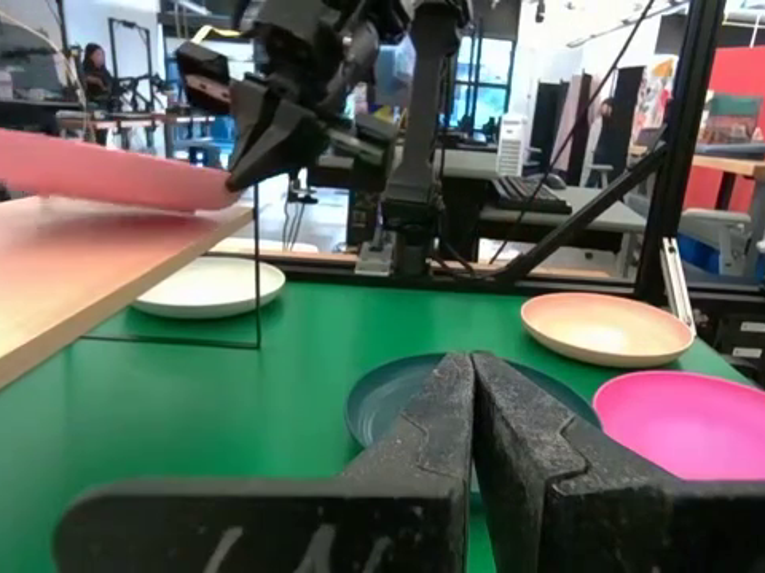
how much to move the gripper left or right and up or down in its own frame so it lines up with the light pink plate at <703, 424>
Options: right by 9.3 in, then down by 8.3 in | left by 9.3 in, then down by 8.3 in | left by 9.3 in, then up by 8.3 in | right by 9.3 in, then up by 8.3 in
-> right by 9.3 in, then down by 8.3 in
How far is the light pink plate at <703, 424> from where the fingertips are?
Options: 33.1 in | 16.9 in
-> 16.9 in
